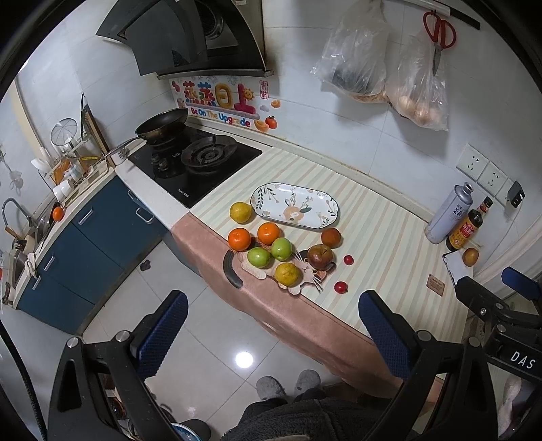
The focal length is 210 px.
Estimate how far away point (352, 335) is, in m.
0.43
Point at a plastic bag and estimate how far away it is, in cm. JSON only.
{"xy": [351, 63], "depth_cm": 35.4}
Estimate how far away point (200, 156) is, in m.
0.82
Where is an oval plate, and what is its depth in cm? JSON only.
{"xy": [277, 201], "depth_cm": 67.4}
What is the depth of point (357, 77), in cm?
37.8
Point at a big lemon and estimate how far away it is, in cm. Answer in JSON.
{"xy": [240, 212], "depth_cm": 59.5}
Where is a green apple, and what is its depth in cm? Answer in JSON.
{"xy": [281, 248], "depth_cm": 52.7}
